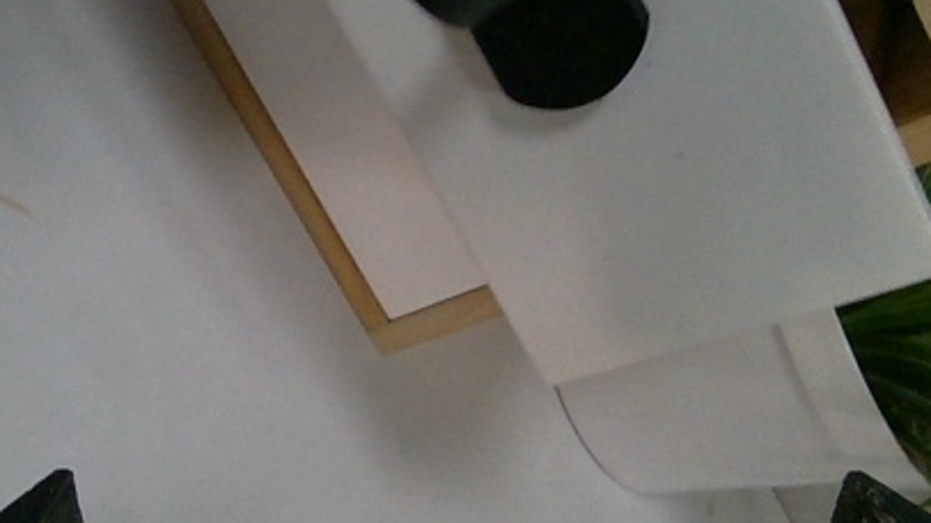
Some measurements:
Fingertips: closer than 40 centimeters to the white pot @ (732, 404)?

yes

